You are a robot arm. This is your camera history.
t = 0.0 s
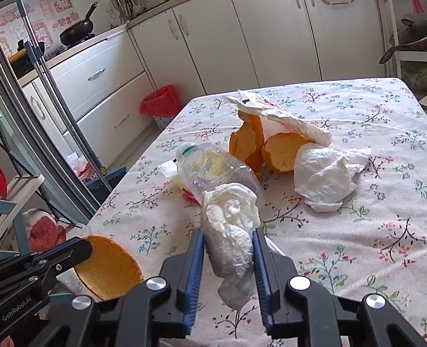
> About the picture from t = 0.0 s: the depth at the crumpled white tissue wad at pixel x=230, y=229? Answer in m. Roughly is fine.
0.12 metres
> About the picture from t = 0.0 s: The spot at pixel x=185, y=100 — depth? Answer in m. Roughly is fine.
1.65 metres
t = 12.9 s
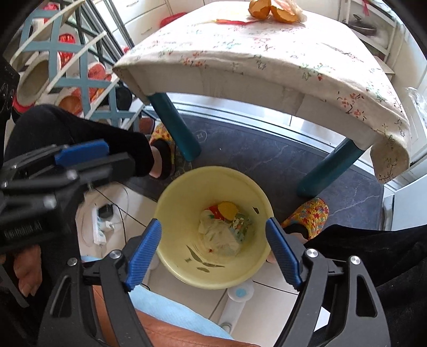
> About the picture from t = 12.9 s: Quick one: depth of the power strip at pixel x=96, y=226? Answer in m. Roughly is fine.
0.53 metres
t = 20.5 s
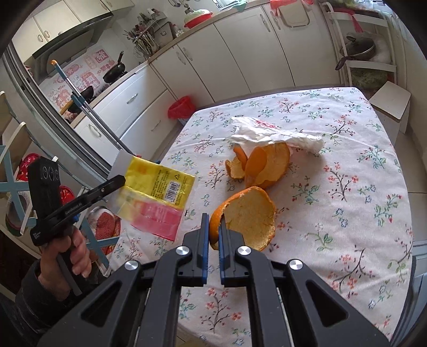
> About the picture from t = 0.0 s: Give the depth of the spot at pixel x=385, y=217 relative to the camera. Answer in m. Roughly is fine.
0.19 metres
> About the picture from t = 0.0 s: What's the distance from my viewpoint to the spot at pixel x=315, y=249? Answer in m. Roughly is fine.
0.20 metres
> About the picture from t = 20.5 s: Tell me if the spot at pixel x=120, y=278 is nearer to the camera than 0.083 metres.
yep
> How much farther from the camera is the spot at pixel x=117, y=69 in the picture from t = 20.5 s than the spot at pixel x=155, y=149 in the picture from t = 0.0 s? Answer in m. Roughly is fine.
0.64 metres
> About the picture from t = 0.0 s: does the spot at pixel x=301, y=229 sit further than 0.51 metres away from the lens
nope
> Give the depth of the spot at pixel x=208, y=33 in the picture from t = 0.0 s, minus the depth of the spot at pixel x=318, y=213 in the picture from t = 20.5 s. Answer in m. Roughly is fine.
1.10 metres
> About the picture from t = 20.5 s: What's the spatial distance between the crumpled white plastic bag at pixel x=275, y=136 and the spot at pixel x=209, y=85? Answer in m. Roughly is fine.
1.34 metres
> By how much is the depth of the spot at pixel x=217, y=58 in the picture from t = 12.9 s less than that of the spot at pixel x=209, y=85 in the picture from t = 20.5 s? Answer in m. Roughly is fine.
1.11 metres
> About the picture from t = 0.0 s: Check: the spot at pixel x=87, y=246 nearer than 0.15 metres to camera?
nope
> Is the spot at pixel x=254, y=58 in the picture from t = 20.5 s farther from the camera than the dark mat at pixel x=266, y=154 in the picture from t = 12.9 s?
yep
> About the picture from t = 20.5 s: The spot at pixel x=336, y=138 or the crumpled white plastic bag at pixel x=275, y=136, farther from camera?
the spot at pixel x=336, y=138
